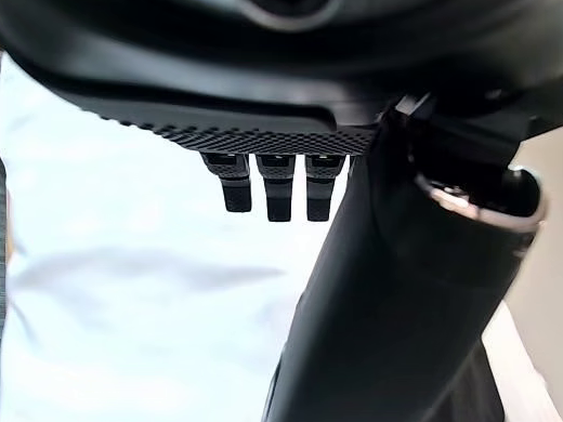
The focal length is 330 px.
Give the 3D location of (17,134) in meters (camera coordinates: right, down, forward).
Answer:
(-0.207, -0.060, 0.278)

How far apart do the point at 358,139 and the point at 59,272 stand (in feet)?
0.76

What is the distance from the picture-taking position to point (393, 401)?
75 mm

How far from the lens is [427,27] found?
5.0 cm

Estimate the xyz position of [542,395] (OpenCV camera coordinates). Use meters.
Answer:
(0.203, 0.144, 0.238)

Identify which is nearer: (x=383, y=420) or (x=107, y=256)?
(x=383, y=420)

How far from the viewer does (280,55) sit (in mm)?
54

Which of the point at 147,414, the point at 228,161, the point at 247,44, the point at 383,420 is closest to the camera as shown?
the point at 247,44

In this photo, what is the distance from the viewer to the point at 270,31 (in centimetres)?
5.3

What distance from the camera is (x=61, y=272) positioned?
0.748 ft

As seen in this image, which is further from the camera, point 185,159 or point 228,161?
point 185,159

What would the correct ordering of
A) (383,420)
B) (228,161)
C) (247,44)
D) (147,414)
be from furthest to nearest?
(147,414), (228,161), (383,420), (247,44)

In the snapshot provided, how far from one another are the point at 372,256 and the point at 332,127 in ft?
0.10

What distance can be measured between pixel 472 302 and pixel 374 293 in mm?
19

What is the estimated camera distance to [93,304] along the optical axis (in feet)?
0.70

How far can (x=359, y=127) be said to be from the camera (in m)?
0.07

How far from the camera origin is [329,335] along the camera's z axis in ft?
0.24

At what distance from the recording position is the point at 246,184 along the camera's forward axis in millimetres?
149

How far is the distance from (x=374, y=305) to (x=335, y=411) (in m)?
0.04

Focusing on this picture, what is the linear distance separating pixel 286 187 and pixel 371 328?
9.5cm

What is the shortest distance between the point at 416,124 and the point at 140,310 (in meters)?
0.19

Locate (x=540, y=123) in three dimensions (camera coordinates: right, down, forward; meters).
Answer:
(0.056, -0.019, 0.067)
